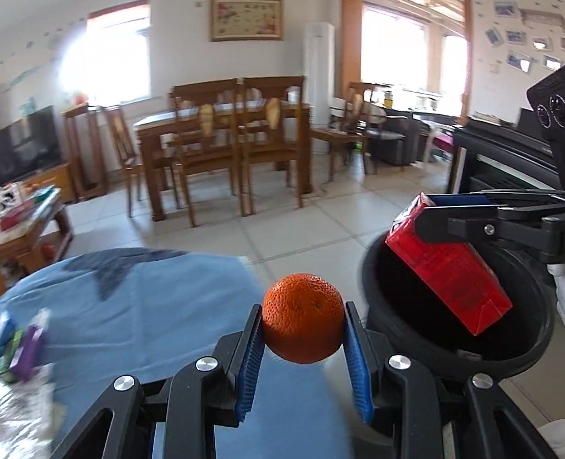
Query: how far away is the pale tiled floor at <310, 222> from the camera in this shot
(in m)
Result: 2.06 metres
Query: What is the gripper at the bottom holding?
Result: It is holding an orange.
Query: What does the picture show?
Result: A black gripper holds an orange over a table with a blue cloth, in a home with a dining table and chairs, while another gripper holds a red package over a black bin.
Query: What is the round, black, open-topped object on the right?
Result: A black bin
